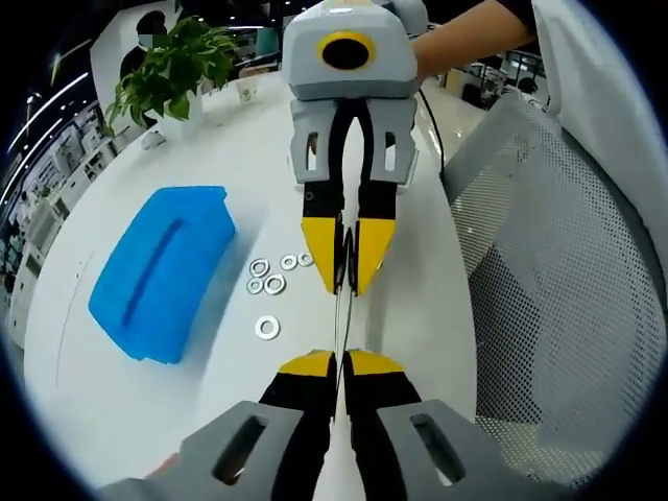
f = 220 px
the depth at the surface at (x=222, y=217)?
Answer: 7.4 in
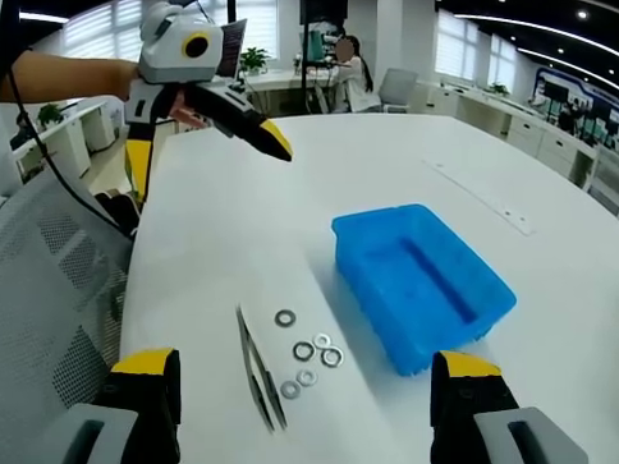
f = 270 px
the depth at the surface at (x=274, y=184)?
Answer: 17.8 in
